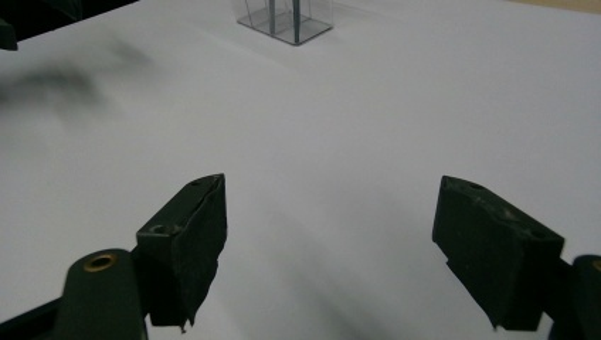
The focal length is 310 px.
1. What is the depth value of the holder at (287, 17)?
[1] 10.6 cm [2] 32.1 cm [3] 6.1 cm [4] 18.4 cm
2
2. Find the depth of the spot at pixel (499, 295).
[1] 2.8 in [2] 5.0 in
1
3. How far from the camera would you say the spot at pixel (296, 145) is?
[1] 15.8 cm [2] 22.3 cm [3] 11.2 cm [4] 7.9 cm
2
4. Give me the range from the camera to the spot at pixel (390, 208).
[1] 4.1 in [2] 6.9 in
2
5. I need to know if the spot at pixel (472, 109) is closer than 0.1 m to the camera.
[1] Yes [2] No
2
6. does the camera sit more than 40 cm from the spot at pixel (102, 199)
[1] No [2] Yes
1
